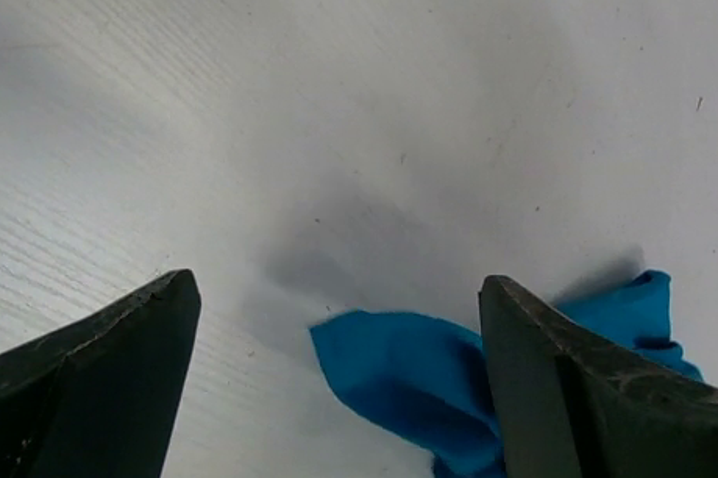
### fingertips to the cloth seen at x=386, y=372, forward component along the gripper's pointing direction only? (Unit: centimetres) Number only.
5.8

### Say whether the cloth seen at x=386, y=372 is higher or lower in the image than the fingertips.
lower

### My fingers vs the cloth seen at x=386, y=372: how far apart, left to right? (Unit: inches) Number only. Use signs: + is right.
+0.8

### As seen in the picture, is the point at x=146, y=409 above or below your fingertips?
below

